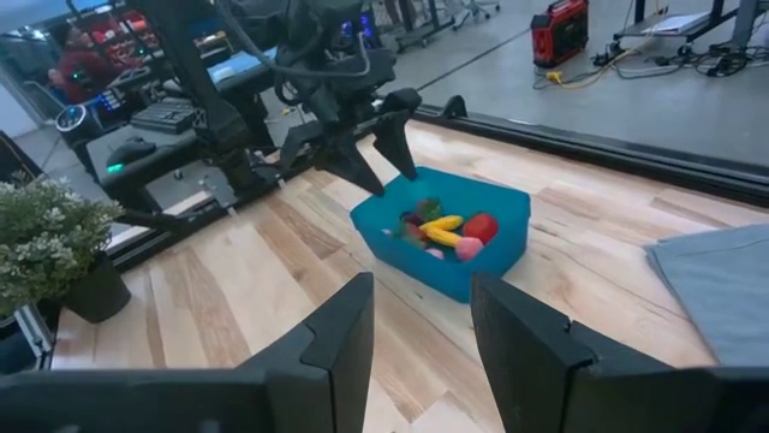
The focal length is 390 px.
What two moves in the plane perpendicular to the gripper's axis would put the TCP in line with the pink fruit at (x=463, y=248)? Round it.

0.07 m to the right and 0.13 m down.

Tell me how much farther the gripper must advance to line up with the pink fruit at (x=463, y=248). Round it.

0.30 m.

